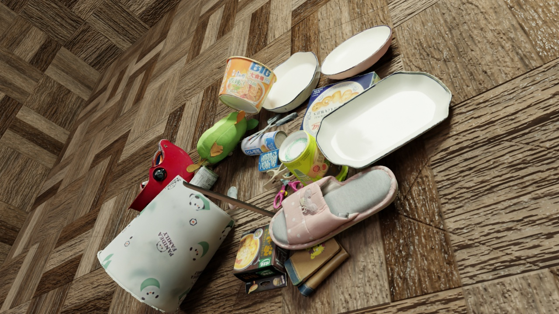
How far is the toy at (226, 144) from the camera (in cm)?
110.3
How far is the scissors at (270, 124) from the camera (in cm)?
105.3
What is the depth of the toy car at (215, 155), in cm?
121.8
